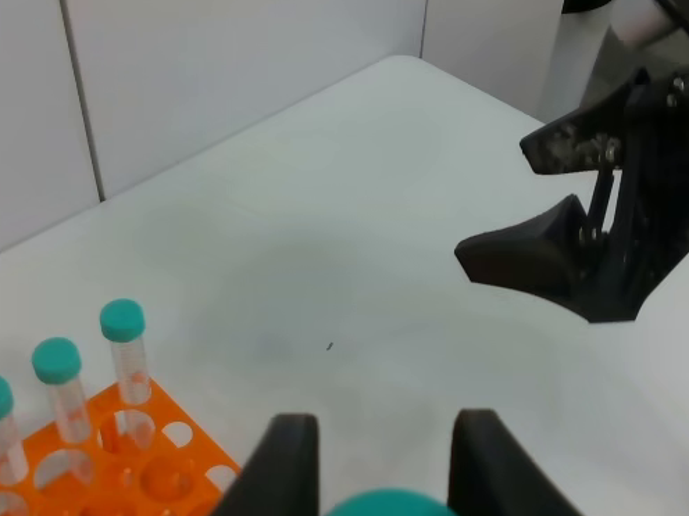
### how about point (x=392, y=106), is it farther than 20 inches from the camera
Yes.

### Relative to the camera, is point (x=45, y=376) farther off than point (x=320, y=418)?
No.

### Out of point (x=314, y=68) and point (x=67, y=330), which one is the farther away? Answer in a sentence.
From the camera's viewpoint, the farther of point (x=314, y=68) and point (x=67, y=330) is point (x=314, y=68).

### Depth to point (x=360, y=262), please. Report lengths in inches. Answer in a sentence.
Relative to the camera, point (x=360, y=262) sits at a depth of 24.6 inches.

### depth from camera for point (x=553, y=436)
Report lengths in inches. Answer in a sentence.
From where the picture was taken, point (x=553, y=436) is about 20.4 inches away.

